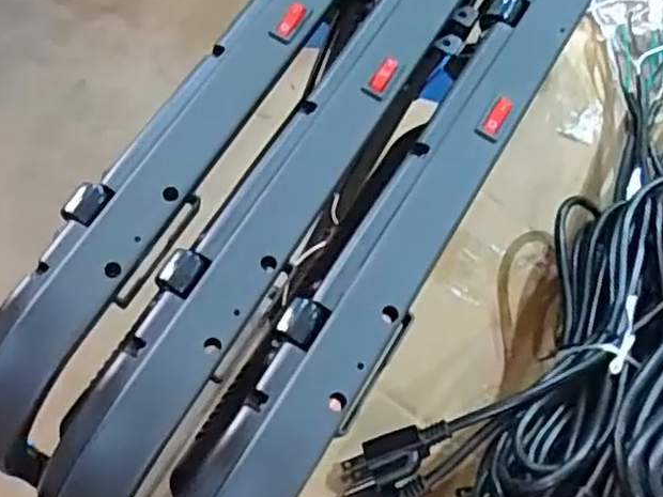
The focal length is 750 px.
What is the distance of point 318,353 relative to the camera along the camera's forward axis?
355mm

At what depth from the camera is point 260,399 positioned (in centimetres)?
34.8

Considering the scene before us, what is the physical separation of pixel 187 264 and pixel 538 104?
1.075 ft

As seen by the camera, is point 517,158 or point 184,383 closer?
point 184,383

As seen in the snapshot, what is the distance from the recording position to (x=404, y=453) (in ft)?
1.454

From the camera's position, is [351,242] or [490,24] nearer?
[351,242]

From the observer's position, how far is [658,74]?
0.592 m

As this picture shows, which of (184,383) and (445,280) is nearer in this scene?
(184,383)

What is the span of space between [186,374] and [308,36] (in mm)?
212

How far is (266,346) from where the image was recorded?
366 millimetres

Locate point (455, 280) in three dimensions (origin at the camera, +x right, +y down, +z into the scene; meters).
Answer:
(0.084, 0.022, 0.529)

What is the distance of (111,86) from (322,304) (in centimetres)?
149.8

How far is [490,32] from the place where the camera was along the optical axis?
0.445m

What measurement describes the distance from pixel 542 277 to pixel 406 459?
0.578 feet

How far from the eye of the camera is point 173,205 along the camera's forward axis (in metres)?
0.386

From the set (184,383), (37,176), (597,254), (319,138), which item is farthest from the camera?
(37,176)

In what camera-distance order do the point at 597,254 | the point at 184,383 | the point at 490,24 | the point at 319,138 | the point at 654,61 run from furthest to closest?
the point at 654,61, the point at 597,254, the point at 490,24, the point at 319,138, the point at 184,383

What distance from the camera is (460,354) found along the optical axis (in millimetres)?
513

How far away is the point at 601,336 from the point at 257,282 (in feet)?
0.712

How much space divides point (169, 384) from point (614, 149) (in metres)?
0.395

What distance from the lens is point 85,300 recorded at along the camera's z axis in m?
0.362

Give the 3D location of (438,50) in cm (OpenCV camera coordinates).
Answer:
(8.8, -16.6, 63.6)

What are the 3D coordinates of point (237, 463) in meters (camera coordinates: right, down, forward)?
(-0.042, 0.095, 0.334)
